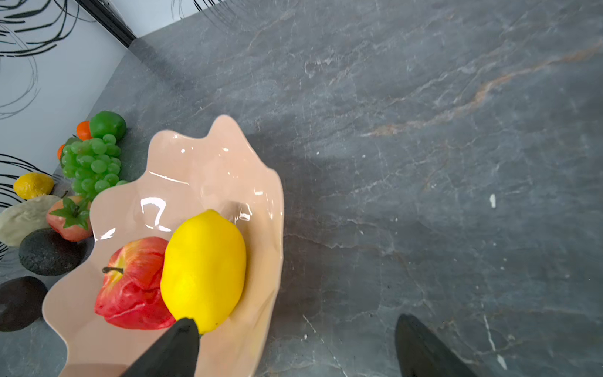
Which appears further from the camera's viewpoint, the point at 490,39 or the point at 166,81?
the point at 166,81

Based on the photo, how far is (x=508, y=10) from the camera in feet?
0.735

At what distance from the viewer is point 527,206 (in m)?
0.163

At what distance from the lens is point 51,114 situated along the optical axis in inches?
22.40

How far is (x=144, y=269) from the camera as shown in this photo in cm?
19.1

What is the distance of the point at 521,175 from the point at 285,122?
0.213 m

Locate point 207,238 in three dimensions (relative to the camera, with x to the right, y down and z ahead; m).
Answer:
(-0.072, 0.036, 0.188)

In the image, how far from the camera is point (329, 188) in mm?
228

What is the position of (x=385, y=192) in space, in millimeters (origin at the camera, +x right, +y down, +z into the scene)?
(68, 3, 205)

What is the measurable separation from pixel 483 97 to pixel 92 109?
760mm

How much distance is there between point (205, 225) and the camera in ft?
0.635

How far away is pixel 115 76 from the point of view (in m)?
0.611

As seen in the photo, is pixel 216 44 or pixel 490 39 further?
pixel 216 44

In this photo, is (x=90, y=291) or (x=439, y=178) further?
(x=90, y=291)

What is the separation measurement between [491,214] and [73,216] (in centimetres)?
46.0

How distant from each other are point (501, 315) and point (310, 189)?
156 millimetres

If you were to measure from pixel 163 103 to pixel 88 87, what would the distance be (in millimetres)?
372

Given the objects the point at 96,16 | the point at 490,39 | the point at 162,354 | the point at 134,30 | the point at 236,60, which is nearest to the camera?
the point at 162,354

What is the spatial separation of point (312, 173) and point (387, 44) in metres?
0.157

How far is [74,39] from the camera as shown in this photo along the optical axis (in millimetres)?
604

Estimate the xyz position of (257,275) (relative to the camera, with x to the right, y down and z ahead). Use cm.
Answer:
(-3.5, 6.4, 19.6)

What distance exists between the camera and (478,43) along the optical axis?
224 millimetres

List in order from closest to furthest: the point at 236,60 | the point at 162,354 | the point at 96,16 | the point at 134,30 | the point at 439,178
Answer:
the point at 162,354
the point at 439,178
the point at 236,60
the point at 96,16
the point at 134,30
